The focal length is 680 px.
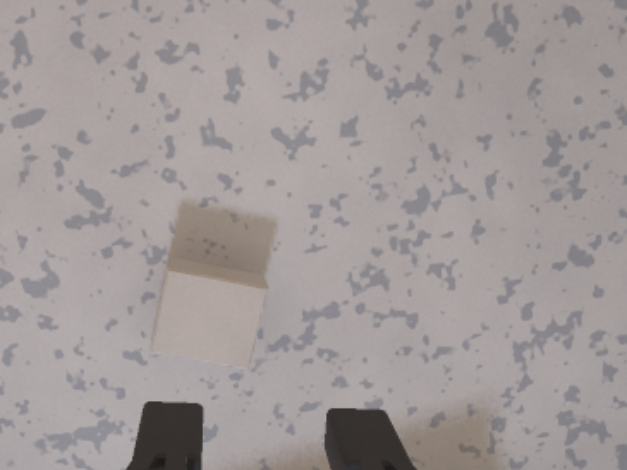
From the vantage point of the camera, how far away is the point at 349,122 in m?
0.18

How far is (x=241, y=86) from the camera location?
0.18 m

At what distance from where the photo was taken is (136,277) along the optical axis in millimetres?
183

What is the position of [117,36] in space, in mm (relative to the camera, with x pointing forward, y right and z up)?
(167, -50, 51)

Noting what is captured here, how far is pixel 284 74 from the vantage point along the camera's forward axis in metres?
0.18

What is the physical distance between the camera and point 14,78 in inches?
6.47

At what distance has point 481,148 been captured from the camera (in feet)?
0.63

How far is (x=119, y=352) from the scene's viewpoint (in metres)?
0.19

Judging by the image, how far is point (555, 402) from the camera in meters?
0.21

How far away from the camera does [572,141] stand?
0.648ft
